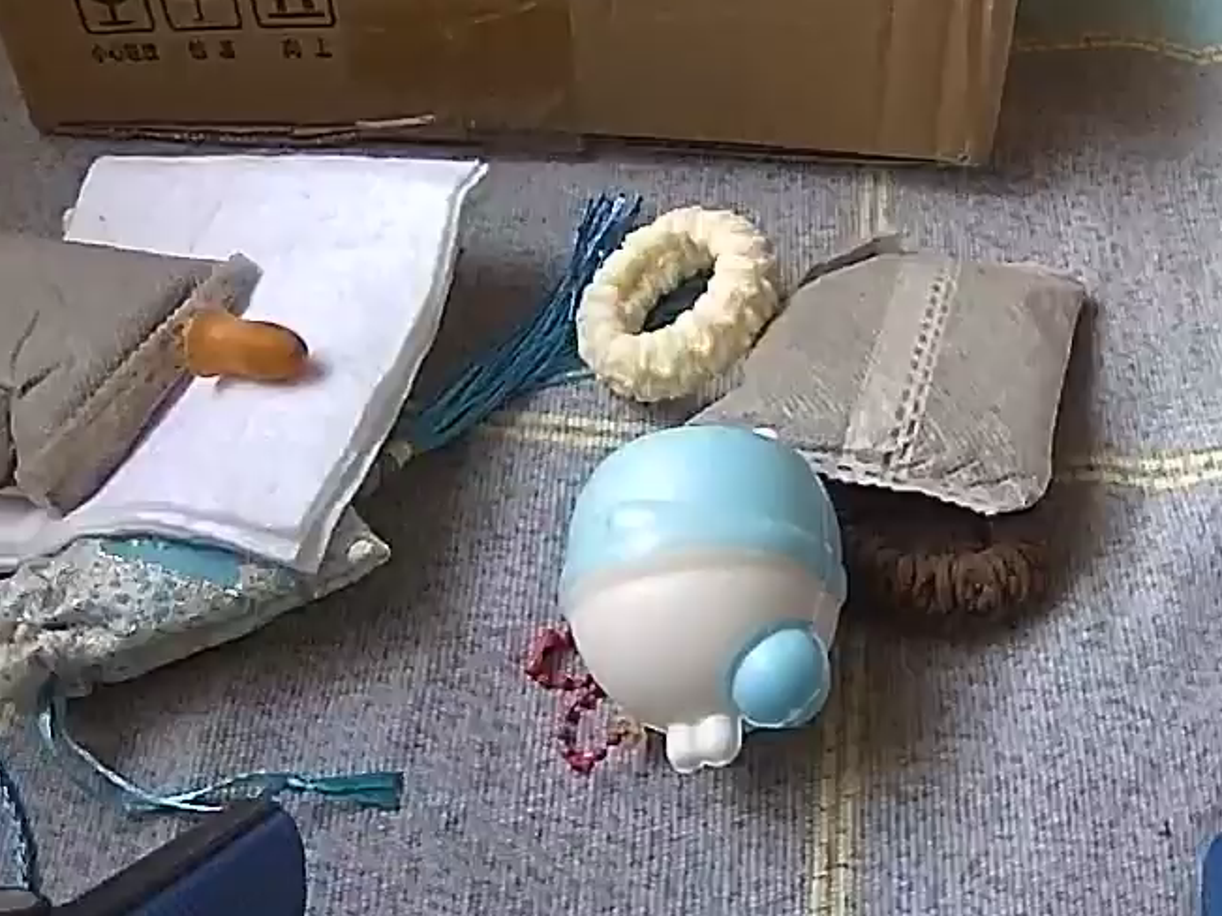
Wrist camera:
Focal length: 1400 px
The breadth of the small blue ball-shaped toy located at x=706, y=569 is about 4.5 centimetres.
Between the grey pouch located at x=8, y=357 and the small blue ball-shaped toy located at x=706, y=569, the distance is 14.9 centimetres.
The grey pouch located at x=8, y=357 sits 24.4 centimetres from the camera.
